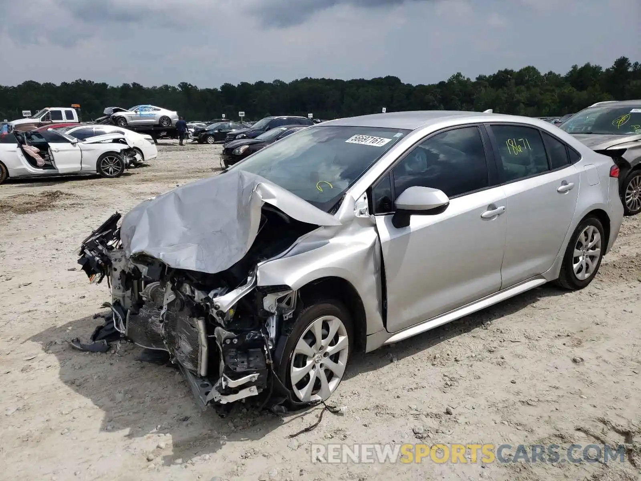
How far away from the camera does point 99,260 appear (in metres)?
3.83

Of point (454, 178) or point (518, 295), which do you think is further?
point (518, 295)

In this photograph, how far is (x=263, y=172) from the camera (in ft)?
13.5

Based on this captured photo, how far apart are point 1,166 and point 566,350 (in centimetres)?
1410

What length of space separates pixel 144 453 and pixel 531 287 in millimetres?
3453

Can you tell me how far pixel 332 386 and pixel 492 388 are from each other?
3.69 ft

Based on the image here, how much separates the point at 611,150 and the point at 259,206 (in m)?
7.04

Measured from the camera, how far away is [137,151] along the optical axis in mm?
16609

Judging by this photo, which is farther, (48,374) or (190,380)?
(48,374)

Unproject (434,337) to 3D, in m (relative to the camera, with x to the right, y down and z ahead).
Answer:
(0.96, 0.82, 4.29)

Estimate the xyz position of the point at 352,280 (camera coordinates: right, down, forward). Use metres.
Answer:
(0.21, 0.26, 3.26)

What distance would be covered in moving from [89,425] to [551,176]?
13.6 ft

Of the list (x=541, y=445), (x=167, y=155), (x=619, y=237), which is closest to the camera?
(x=541, y=445)

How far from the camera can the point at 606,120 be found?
9000mm

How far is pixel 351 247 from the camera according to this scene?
3275 millimetres

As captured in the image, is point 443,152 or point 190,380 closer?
point 190,380

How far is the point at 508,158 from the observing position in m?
4.29

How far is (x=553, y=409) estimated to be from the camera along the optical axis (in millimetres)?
3266

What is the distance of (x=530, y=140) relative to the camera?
4.57 metres

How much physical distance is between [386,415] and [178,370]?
60.6 inches

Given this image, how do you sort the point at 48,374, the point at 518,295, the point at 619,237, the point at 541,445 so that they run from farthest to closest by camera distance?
1. the point at 619,237
2. the point at 518,295
3. the point at 48,374
4. the point at 541,445

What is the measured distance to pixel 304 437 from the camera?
3.02 m

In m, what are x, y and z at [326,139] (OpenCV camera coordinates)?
(0.05, -0.83, 4.17)
